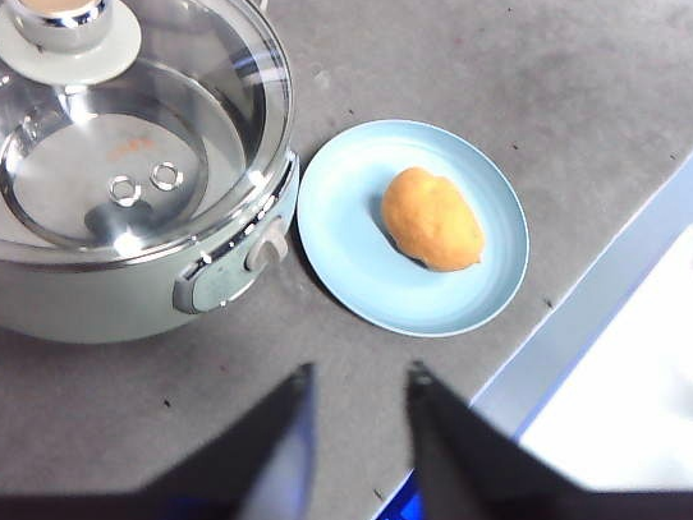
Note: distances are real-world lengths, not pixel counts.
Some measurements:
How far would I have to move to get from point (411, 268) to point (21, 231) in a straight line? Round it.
About 28 centimeters.

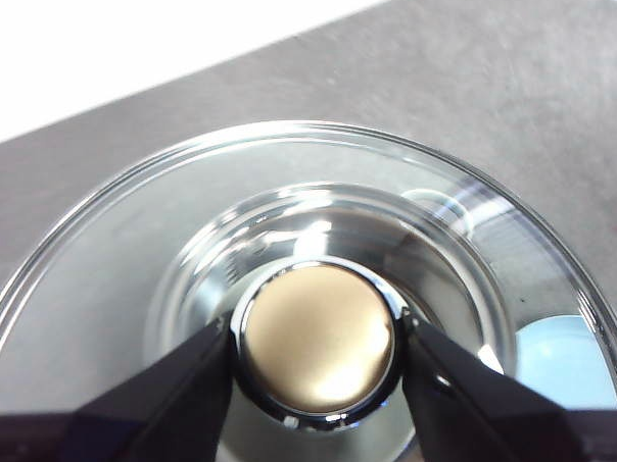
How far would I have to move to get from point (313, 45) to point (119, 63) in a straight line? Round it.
About 28 centimeters.

